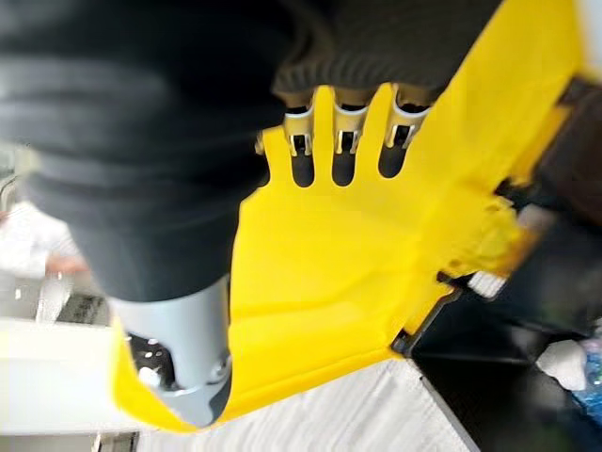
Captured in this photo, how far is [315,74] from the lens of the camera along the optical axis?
7.2 centimetres

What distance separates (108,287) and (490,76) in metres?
0.335

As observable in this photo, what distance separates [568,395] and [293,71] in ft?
1.877

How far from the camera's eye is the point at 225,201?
0.061 m

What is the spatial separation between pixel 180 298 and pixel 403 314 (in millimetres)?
333

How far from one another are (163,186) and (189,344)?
0.138 ft

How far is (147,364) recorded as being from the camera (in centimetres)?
7.2

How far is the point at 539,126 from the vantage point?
28.6 centimetres

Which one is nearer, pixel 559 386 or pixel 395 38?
pixel 395 38

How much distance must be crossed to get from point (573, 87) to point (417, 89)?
30.6 centimetres

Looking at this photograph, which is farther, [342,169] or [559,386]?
[559,386]

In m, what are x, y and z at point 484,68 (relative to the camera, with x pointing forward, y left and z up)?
(0.259, -0.173, 0.150)

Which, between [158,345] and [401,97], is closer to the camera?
[158,345]

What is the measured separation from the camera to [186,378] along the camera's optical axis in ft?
0.255

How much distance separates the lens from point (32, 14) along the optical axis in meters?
0.035

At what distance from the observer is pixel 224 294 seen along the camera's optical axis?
76 millimetres

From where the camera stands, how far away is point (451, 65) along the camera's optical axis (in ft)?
0.242

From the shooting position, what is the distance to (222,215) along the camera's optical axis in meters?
0.062

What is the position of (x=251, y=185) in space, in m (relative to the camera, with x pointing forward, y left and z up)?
(0.065, 0.008, 0.012)

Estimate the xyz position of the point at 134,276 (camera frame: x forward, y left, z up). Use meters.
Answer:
(0.064, 0.033, -0.008)

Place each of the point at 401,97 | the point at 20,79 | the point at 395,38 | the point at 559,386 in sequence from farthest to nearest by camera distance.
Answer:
the point at 559,386 > the point at 401,97 > the point at 395,38 > the point at 20,79

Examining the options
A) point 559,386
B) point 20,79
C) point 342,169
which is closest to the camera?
point 20,79
